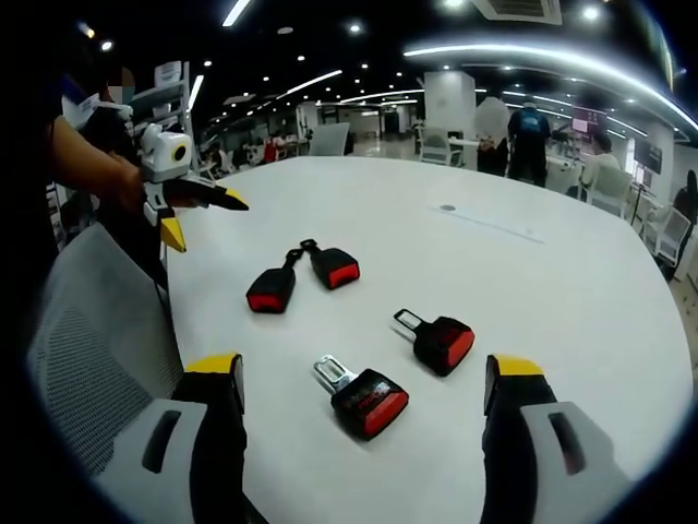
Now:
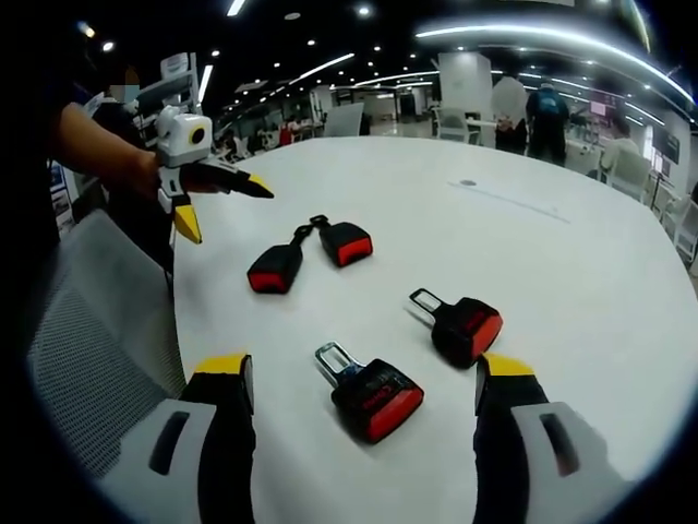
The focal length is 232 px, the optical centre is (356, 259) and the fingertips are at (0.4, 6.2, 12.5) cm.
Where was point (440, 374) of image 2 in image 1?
[421, 381]
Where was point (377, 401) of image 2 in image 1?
[370, 402]
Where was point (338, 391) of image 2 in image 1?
[336, 397]
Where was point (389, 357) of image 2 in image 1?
[378, 367]
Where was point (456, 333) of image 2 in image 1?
[434, 346]
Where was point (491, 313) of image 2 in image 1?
[464, 329]
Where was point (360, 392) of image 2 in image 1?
[355, 397]
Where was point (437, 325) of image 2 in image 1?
[418, 340]
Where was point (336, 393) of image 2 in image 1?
[334, 399]
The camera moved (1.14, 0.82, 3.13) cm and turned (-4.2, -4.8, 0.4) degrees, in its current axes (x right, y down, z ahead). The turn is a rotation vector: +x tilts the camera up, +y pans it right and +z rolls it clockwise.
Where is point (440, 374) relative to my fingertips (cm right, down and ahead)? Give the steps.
Match in image 1: (421, 381)
Lens distortion: too large to triangulate
Depth ~ 15.8 cm
Right of the camera ~ 6.6 cm
Down from the camera ~ 9.1 cm
Offset = (right, down, depth) - fingertips = (6.6, 9.1, 15.8) - (0.4, 6.2, 12.5) = (6.2, 2.9, 3.3) cm
Between the fingers? no
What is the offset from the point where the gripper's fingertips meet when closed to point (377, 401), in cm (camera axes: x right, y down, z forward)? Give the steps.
Match in image 1: (370, 402)
Lens distortion: too large to triangulate
Depth ~ 12.4 cm
Right of the camera ~ 1.3 cm
Down from the camera ~ 8.8 cm
Offset = (right, down, depth) - fingertips = (1.3, 8.8, 12.4) - (0.4, 6.2, 12.5) = (0.9, 2.6, -0.1) cm
Between the fingers? no
